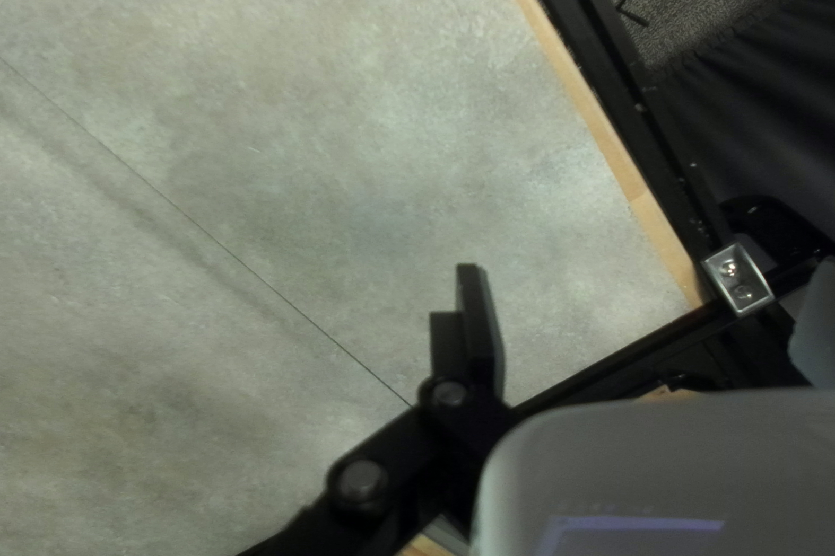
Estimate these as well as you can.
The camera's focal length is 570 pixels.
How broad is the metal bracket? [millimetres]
about 20 millimetres

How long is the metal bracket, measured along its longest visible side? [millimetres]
about 34 millimetres

